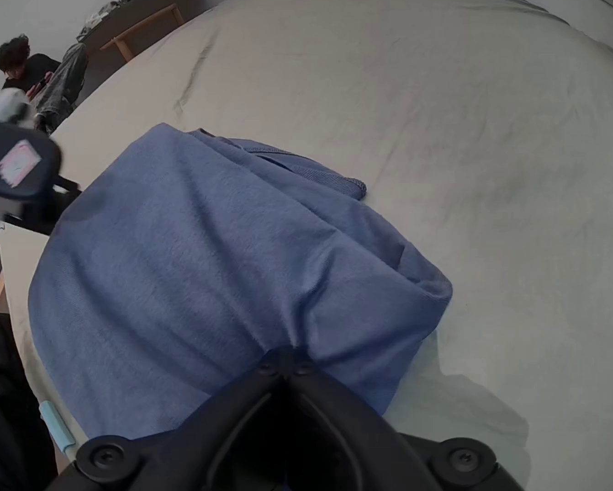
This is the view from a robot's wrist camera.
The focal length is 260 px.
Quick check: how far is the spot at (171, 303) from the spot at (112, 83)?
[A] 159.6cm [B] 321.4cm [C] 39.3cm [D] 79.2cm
D

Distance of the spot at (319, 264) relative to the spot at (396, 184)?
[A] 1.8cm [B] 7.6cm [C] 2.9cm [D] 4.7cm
B

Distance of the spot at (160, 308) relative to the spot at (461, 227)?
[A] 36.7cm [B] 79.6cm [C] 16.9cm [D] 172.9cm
C

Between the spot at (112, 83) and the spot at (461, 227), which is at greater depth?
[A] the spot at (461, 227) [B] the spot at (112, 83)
B

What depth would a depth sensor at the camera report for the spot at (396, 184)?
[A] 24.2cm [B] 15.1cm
B

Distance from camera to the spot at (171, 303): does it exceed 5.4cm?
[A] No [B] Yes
B

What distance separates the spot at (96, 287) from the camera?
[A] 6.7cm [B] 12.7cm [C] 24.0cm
B

